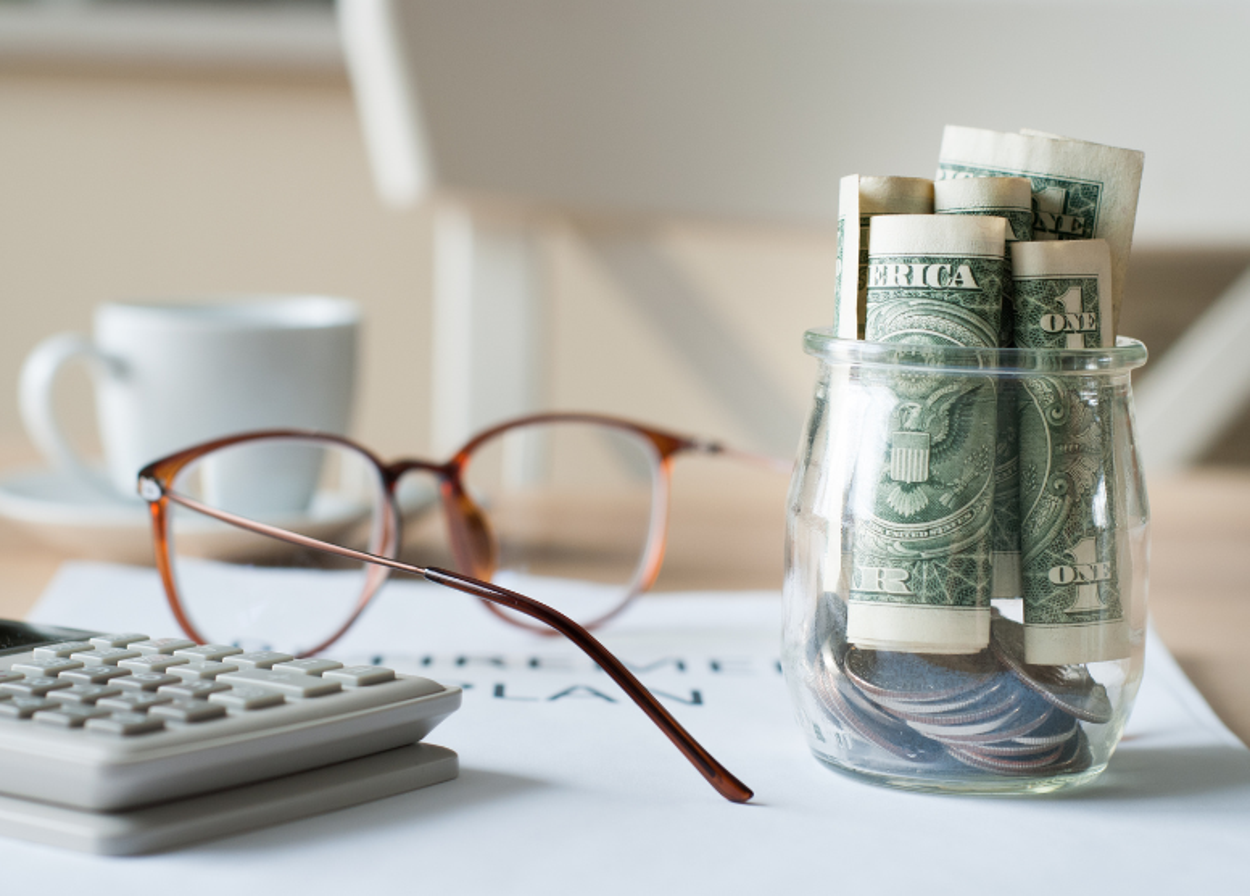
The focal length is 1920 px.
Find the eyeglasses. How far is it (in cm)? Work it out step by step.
Location: (351, 511)
Edge pixels: (153, 526), (777, 463)
Size in pixels = √((777 − 153)² + (526 − 463)²) = 627 px
Physical size ≈ 15.0 cm
Distance = focal length × physical size / size in pixels = 1920 × 15.0 / 627 = 45.9 cm
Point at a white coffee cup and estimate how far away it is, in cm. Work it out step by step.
Location: (197, 379)
Edge pixels: (23, 411), (355, 350)
Size in pixels = √((355 − 23)² + (411 − 350)²) = 338 px
Physical size ≈ 8.7 cm
Distance = focal length × physical size / size in pixels = 1920 × 8.7 / 338 = 49.4 cm
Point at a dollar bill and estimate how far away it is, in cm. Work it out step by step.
Location: (925, 440)
Edge pixels: (915, 650), (938, 218)
Size in pixels = √((938 − 915)² + (650 − 218)²) = 433 px
Physical size ≈ 6.7 cm
Distance = focal length × physical size / size in pixels = 1920 × 6.7 / 433 = 29.7 cm
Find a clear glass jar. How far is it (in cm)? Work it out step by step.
Location: (967, 564)
Edge pixels: (957, 790), (973, 348)
Size in pixels = √((973 − 957)² + (790 − 348)²) = 442 px
Physical size ≈ 6.9 cm
Distance = focal length × physical size / size in pixels = 1920 × 6.9 / 442 = 30.0 cm
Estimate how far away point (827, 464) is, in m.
0.312
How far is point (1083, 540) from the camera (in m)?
0.302
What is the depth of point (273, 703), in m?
0.290
